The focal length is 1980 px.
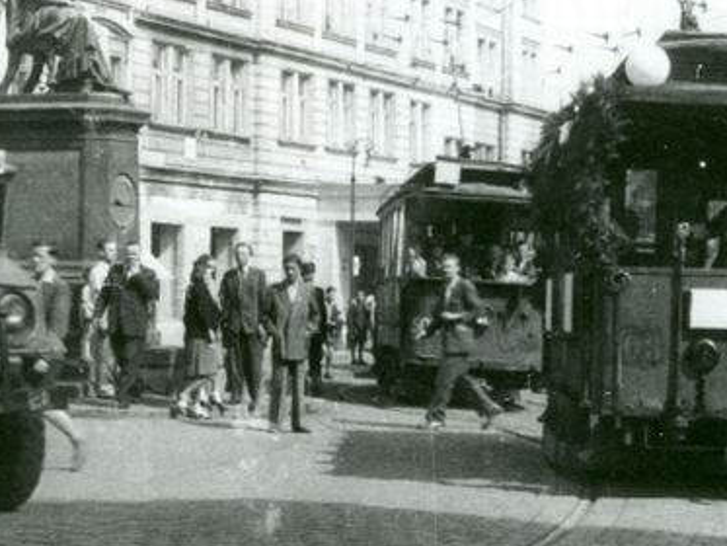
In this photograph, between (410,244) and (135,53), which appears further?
(135,53)

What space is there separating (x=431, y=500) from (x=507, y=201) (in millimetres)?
12136

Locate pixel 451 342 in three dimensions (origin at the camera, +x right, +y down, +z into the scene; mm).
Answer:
(865, 683, 19529)

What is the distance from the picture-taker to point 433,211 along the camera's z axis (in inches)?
1007

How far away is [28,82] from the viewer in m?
22.7

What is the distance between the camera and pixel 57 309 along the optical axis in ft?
45.7

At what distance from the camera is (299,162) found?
5091 centimetres

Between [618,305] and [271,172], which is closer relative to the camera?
[618,305]

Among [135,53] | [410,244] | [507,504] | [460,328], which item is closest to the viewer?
[507,504]

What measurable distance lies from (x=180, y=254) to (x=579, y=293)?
28388mm

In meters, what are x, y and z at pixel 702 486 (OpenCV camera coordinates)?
(2.56, 1.61, 14.87)

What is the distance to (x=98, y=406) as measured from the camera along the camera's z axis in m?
21.6

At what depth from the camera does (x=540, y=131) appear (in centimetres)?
1501

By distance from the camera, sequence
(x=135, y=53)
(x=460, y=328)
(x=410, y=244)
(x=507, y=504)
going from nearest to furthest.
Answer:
1. (x=507, y=504)
2. (x=460, y=328)
3. (x=410, y=244)
4. (x=135, y=53)

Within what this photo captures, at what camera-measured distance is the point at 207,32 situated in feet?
139

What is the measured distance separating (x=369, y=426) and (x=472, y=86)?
36332 millimetres

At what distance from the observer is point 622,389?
1350 centimetres

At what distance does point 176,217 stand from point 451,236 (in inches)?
683

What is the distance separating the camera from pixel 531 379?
25355 millimetres

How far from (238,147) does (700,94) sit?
33.0 meters

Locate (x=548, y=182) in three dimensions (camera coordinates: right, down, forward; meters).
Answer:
(1.39, -0.68, 14.77)

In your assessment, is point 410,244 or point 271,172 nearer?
point 410,244

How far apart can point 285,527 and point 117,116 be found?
35.1ft
